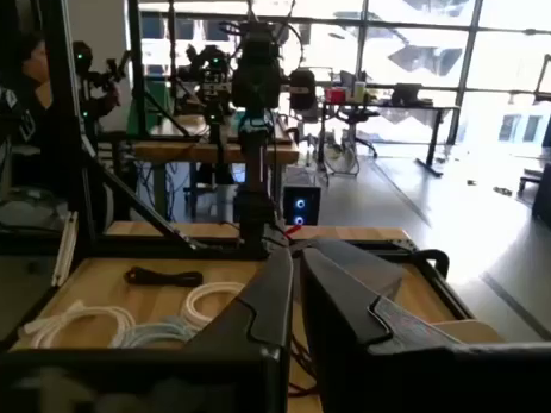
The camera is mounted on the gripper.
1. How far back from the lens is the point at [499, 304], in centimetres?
From the lens, the point at [499, 304] is about 210.1 centimetres away.
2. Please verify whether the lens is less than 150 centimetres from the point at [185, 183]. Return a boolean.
False
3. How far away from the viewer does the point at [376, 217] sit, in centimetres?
The z-distance from the camera to the point at [376, 217] is 311.2 centimetres.
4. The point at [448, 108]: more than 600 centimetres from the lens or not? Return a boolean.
False
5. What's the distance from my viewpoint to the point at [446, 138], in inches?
The camera sees the point at [446, 138] at a depth of 181.6 inches.
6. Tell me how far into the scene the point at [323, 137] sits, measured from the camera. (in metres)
The distance between the lens and the point at [323, 137] is 3.974 metres.
